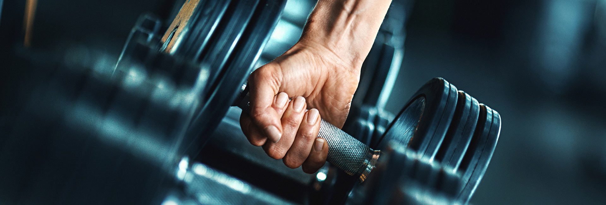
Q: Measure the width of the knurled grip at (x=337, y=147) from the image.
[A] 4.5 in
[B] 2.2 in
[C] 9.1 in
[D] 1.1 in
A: D
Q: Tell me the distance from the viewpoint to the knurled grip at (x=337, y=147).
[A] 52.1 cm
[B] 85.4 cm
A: A
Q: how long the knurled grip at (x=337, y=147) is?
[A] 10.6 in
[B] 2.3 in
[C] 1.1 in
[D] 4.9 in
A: D
